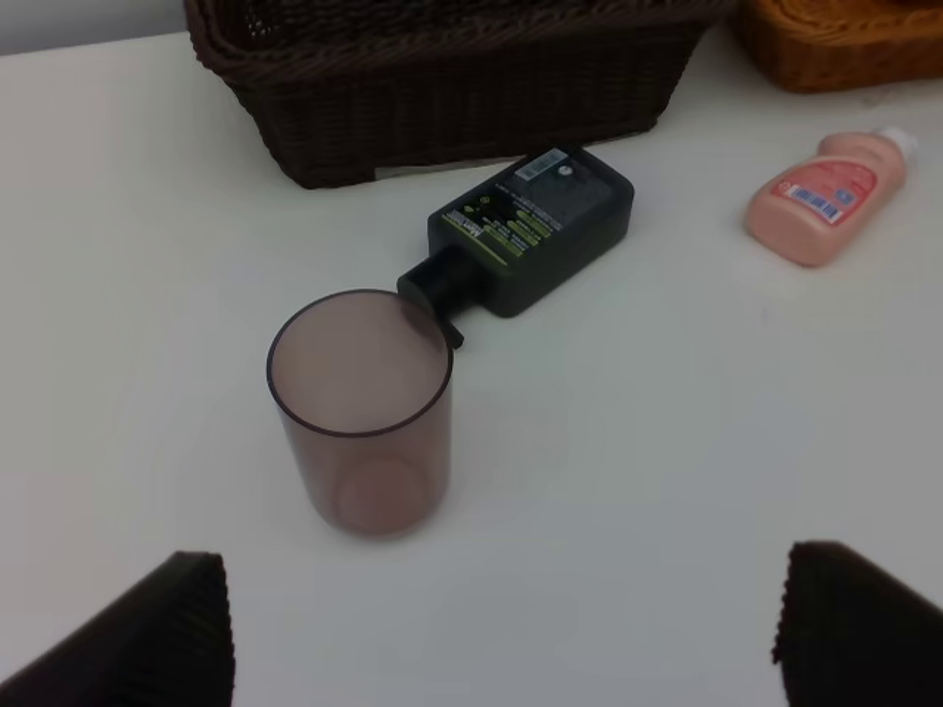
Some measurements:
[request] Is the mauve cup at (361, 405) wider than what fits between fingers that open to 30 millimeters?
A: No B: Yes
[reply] B: Yes
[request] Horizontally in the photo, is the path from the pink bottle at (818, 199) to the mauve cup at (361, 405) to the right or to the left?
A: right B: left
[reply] B: left
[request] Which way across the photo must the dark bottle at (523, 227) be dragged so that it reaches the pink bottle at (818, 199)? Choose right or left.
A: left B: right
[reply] B: right
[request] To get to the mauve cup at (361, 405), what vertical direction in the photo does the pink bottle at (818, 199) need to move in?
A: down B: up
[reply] A: down
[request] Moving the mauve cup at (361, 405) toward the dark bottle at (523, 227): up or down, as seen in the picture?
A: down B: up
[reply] B: up
